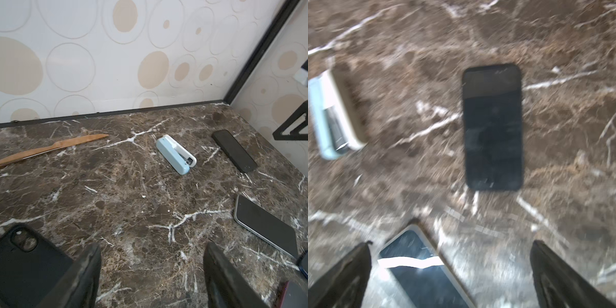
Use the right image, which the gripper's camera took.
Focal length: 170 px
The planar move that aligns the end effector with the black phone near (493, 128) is 5.6 cm right and 1.6 cm up.
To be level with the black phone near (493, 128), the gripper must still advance 14.3 cm.
